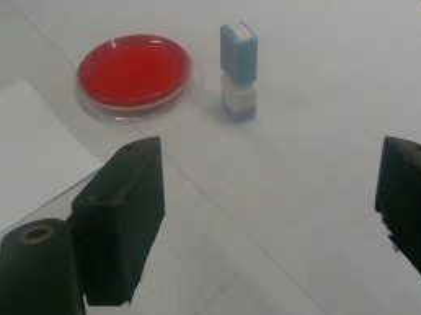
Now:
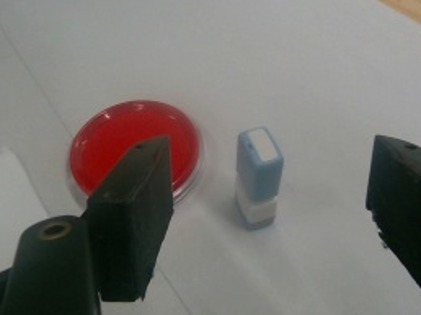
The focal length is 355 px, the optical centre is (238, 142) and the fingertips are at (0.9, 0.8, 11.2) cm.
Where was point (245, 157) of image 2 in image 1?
[227, 40]
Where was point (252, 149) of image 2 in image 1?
[232, 33]
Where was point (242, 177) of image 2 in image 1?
[226, 67]
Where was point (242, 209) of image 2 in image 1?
[228, 105]
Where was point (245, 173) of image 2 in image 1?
[228, 57]
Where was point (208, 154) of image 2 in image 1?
[196, 74]
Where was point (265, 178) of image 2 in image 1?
[244, 61]
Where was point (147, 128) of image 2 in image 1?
[143, 54]
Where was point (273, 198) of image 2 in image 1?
[252, 84]
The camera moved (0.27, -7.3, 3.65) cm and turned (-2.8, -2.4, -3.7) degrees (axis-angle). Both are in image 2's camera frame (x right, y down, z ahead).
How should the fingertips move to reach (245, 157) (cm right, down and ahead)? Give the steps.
Same point in image 1: (227, 40)
Lens distortion: small
With the camera's turn undone = (227, 40) rotated by (2.8, 2.4, 3.7) degrees = (249, 21)
Disparity in y = 21 - 157 = -136 px
Pixels from centre = 21 - 142 = -121 px
Depth = (focal length · move down - pixels from centre · move ahead) / disparity = (355 · (-7.3) - (-121) · 3.65) / (-136) = (-2591.5 - (-441.65)) / (-136) = -2149.85 / (-136) = 15.8 cm
Right of the camera = (x - centre x) · depth / focal length = (245 - 238) · 15.8 / 355 = 0.3 cm
Down from the camera = (y - centre y) · depth / focal length = (157 - 142) · 15.8 / 355 = 0.7 cm
Offset = (right, down, depth) - fingertips = (0.3, 0.7, 15.8) - (0.9, 0.8, 11.2) = (-0.6, -0.1, 4.6) cm
Between the fingers? no
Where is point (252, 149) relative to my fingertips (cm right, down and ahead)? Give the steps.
Same point in image 1: (232, 33)
Lens distortion: small
With the camera's turn undone = (232, 33) rotated by (2.8, 2.4, 3.7) degrees = (255, 14)
Disparity in y = 14 - 149 = -135 px
Pixels from centre = 14 - 142 = -128 px
Depth = (focal length · move down - pixels from centre · move ahead) / disparity = (355 · (-7.3) - (-128) · 3.65) / (-135) = (-2591.5 - (-467.2)) / (-135) = -2124.3 / (-135) = 15.7 cm
Right of the camera = (x - centre x) · depth / focal length = (252 - 238) · 15.7 / 355 = 0.6 cm
Down from the camera = (y - centre y) · depth / focal length = (149 - 142) · 15.7 / 355 = 0.3 cm
Offset = (right, down, depth) - fingertips = (0.6, 0.3, 15.7) - (0.9, 0.8, 11.2) = (-0.3, -0.5, 4.5) cm
Between the fingers? no
